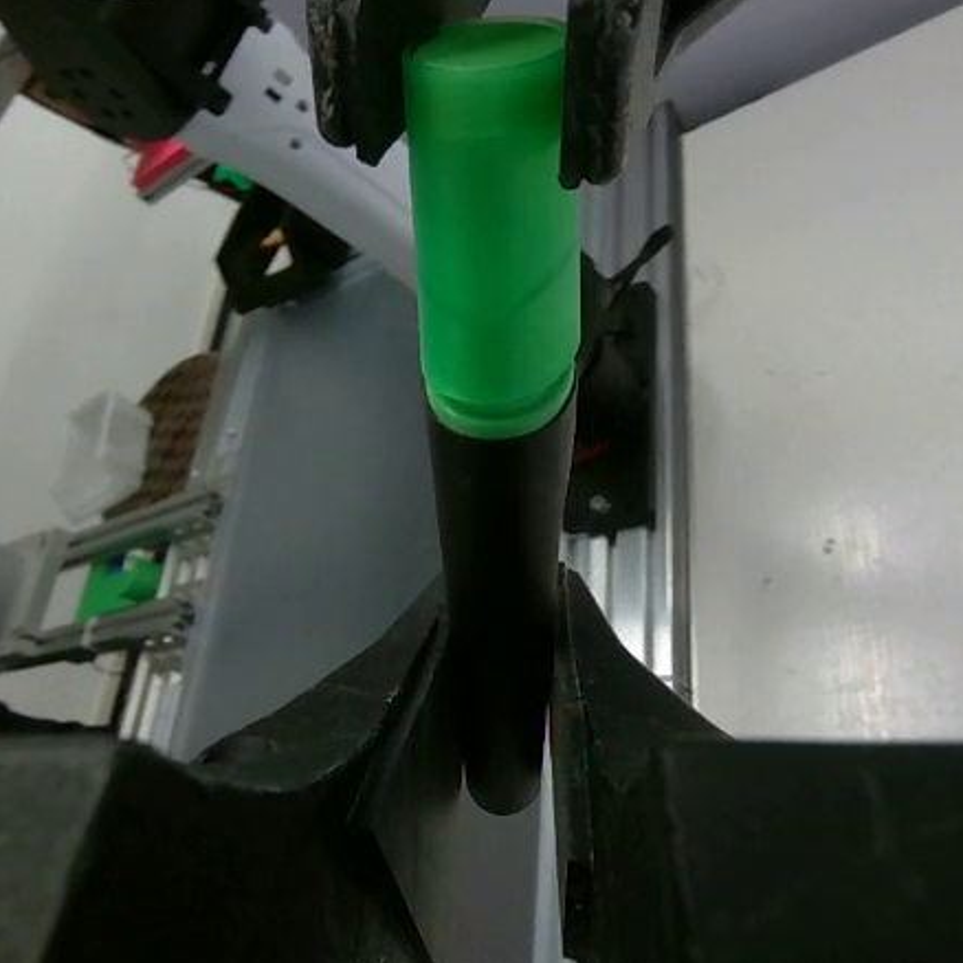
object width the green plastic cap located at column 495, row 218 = 0.6 inches
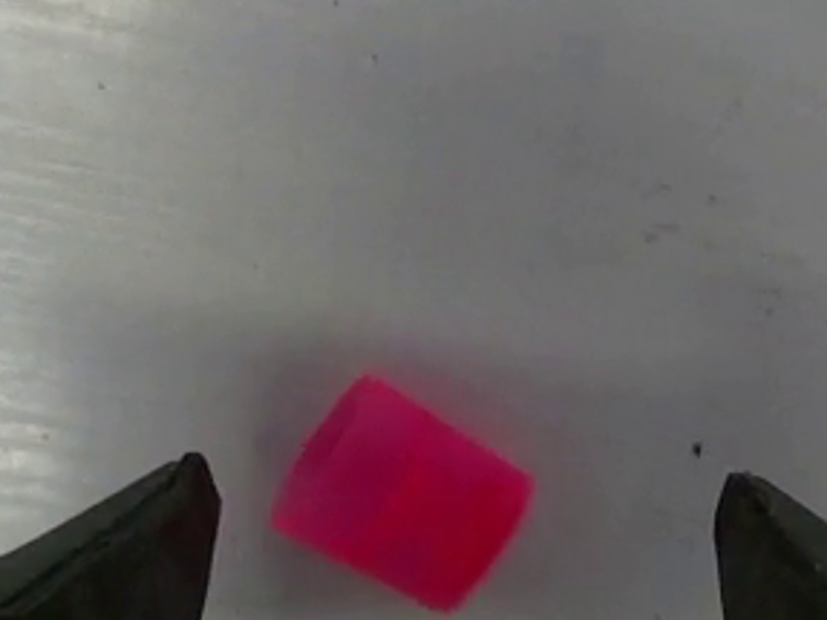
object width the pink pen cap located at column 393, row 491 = 1.3 inches
